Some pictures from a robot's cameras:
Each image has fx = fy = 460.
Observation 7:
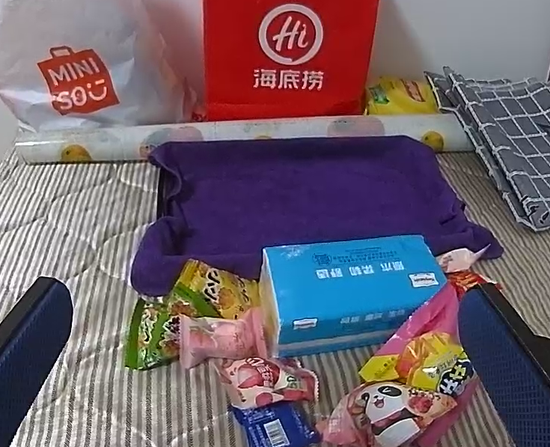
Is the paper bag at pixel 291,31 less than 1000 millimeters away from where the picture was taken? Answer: Yes.
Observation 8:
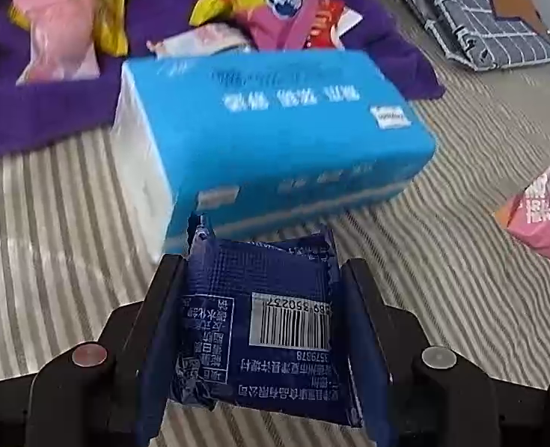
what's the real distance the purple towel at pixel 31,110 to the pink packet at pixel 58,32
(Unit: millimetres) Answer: ~56 millimeters.
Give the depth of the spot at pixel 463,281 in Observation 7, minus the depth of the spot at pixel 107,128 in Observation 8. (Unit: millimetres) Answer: 167 millimeters.
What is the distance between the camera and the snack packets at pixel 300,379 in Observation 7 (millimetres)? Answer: ~338 millimeters.
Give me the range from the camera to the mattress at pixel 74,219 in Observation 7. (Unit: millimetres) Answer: ~495 millimeters.
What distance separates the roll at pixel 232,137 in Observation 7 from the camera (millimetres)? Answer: ~577 millimeters.
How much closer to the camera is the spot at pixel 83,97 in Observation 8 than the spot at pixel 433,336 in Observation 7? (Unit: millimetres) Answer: 113 millimeters.
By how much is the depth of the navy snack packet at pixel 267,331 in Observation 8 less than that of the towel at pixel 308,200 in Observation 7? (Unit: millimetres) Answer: 442 millimeters.
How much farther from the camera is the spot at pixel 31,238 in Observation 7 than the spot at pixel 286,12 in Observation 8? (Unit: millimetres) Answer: 179 millimeters.
